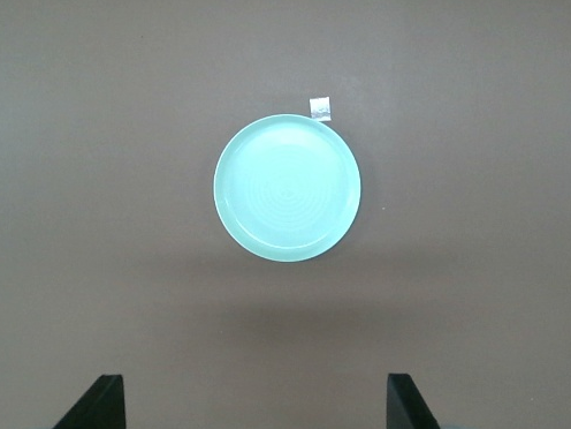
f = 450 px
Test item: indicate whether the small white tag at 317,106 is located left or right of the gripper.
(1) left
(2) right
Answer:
(2) right
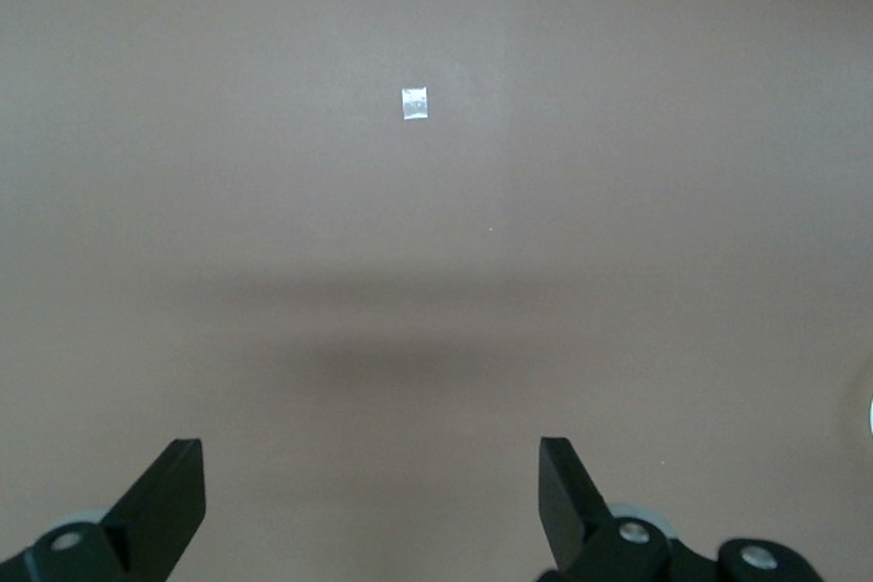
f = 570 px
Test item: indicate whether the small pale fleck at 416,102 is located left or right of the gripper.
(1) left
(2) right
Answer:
(2) right
